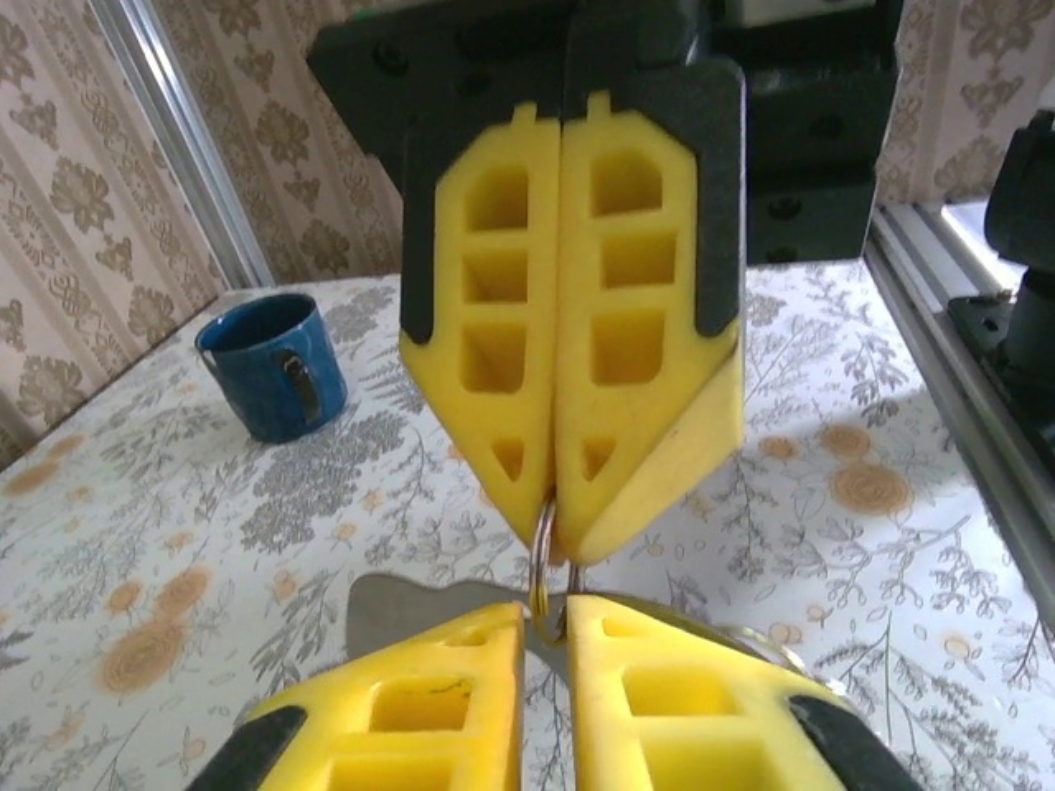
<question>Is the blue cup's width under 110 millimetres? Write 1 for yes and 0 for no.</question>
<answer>1</answer>
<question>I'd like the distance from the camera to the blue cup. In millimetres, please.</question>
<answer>437</answer>
